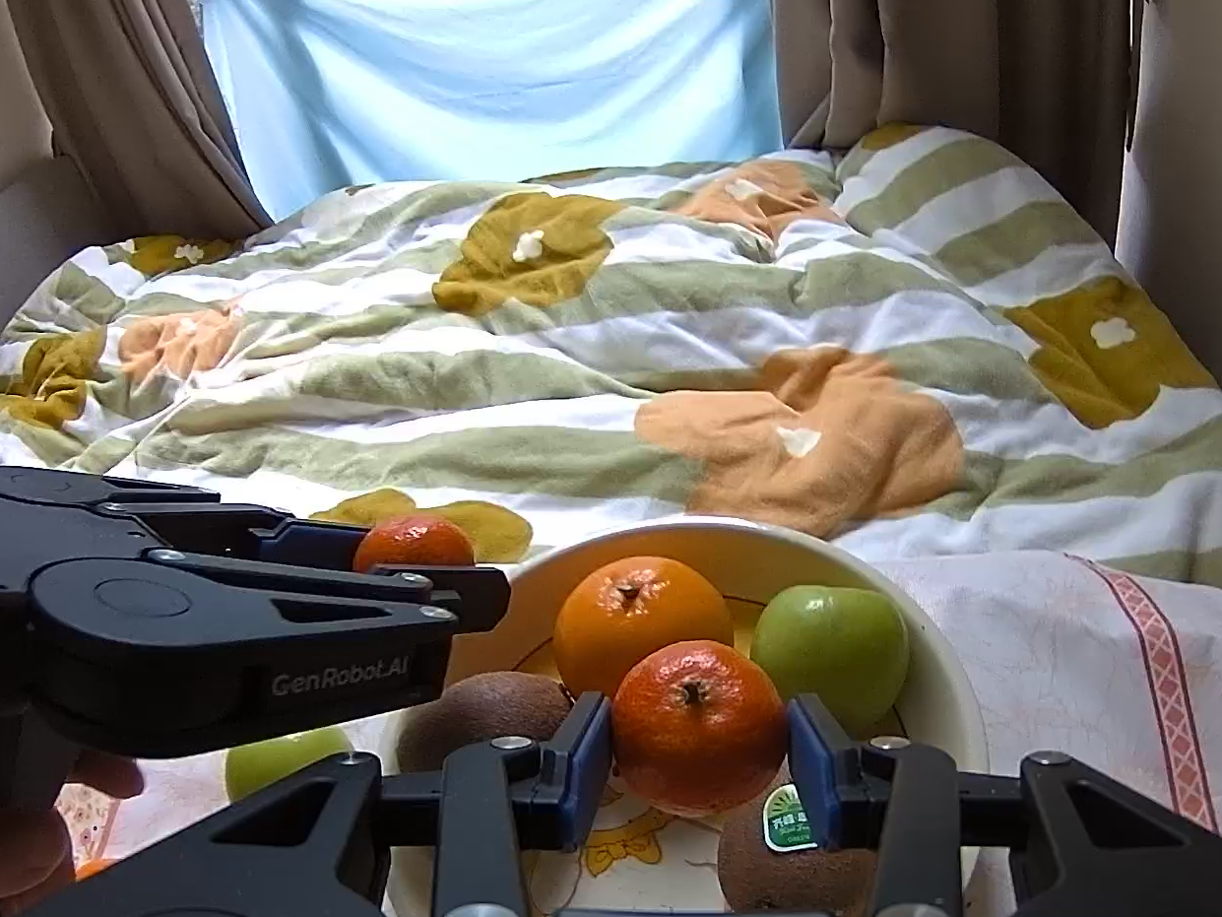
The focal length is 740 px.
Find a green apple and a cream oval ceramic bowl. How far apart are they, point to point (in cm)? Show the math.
Green apple: at (839, 644), depth ≈ 22.7 cm
Cream oval ceramic bowl: at (751, 559), depth ≈ 28.6 cm
Gap in the image plane ≈ 3.4 cm
Depth gap = 28.6 - 22.7 = 5.9 cm
Distance = sqrt(gap in the image plane^2 + depth gap^2) = sqrt(3.4^2 + 5.9^2) = 6.8 cm
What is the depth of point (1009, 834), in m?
0.088
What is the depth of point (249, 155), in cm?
127.1
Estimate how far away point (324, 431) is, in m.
0.753
